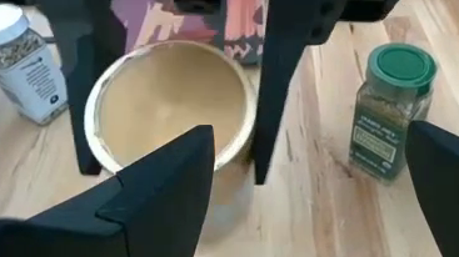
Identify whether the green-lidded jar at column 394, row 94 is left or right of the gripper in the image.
right
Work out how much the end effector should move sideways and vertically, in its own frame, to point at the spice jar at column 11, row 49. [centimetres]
left 22.7 cm, down 3.7 cm
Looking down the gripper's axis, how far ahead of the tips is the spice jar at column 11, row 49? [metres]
0.217 m
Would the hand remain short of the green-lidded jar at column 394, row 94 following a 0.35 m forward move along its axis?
no
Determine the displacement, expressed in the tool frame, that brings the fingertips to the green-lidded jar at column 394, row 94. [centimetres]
right 6.5 cm, down 4.6 cm, forward 14.4 cm
